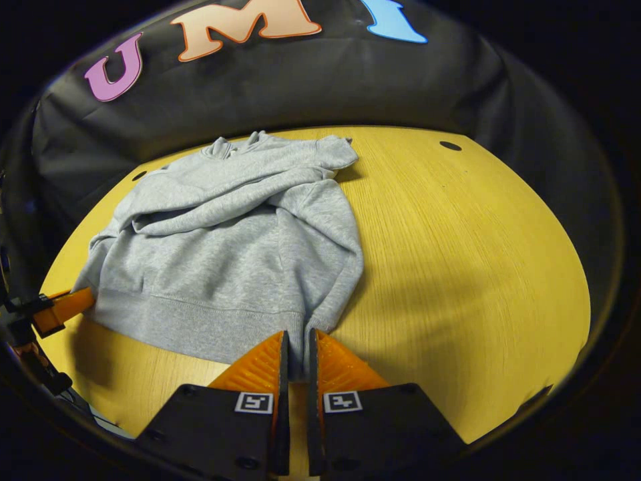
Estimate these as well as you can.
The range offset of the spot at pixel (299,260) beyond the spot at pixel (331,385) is 10.2 cm.
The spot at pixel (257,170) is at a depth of 28.1 cm.
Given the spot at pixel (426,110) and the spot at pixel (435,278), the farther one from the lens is the spot at pixel (426,110).
